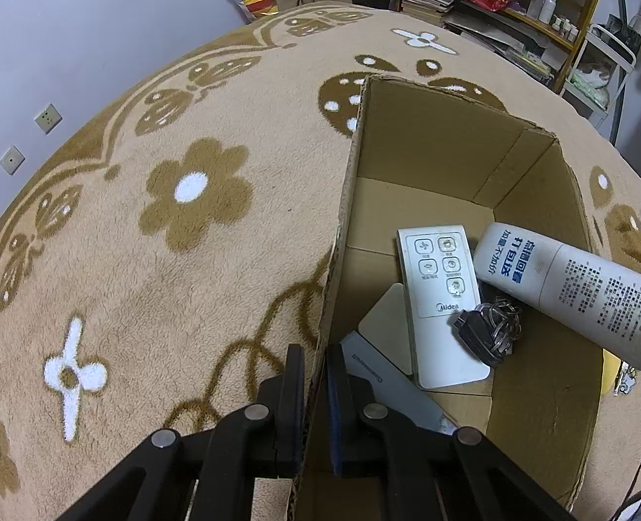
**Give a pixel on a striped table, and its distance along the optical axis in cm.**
not in view

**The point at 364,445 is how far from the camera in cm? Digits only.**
6.7

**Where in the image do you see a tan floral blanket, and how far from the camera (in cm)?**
122,249, 23.0 cm

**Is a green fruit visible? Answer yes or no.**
no

